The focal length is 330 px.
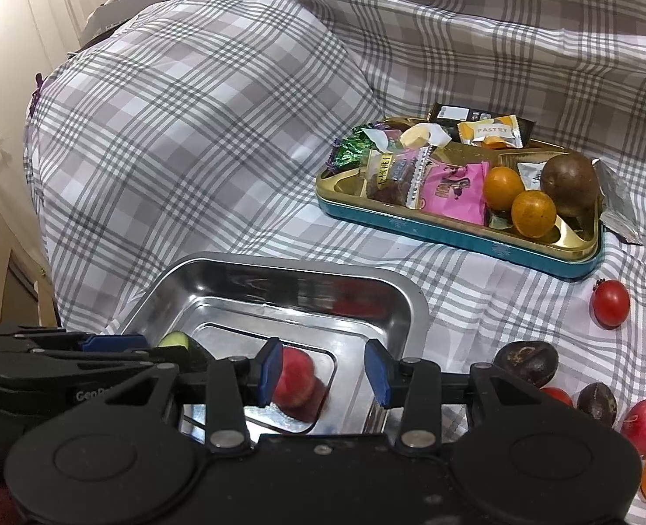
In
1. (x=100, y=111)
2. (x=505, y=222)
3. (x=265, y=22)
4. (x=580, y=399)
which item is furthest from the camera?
(x=265, y=22)

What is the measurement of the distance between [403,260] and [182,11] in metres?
0.47

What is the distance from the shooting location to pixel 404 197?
0.928 feet

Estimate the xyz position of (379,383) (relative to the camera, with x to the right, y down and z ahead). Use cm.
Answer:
(1.9, 4.1, 10.4)

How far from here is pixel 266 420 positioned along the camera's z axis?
20.6cm

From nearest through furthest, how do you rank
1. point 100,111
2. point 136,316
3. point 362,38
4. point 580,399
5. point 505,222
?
point 580,399 → point 505,222 → point 136,316 → point 100,111 → point 362,38

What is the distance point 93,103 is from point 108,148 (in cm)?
7.9

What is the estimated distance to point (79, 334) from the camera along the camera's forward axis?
0.17 metres

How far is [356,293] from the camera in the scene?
9.50 inches

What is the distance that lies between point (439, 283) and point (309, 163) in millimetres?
234

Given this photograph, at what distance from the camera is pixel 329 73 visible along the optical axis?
40.3cm

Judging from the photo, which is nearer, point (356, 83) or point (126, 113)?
point (126, 113)

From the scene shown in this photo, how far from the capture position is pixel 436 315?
0.764 ft

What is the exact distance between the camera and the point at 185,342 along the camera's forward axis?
0.730 ft

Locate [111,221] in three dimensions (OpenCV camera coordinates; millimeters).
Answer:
(-237, -47, 308)

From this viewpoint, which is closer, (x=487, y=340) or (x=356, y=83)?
(x=487, y=340)

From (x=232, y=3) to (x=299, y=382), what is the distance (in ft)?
1.69

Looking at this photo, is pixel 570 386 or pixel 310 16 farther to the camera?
pixel 310 16

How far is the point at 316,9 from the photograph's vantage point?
15.22 inches

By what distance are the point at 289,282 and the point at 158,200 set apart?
192 millimetres

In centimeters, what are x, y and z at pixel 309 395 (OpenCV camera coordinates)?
(-0.9, 8.7, 20.2)

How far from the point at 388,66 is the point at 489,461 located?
1.607 ft

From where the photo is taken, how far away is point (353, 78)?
0.41 meters
